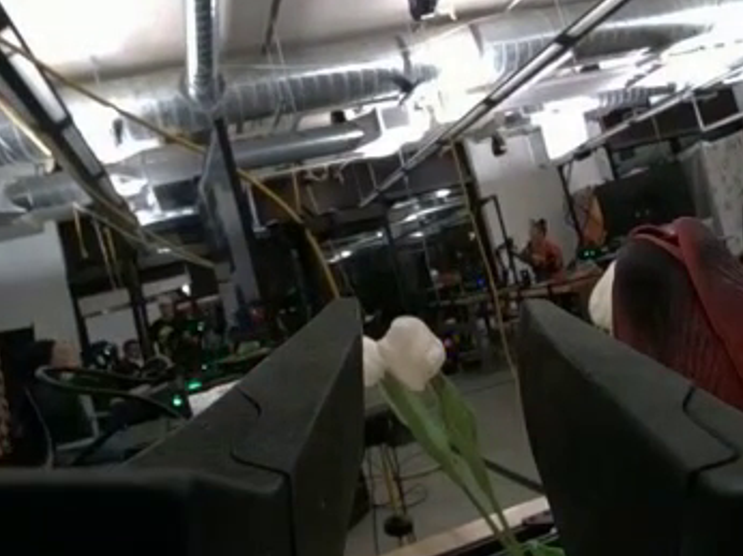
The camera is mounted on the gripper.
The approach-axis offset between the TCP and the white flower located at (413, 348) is 0.264m.
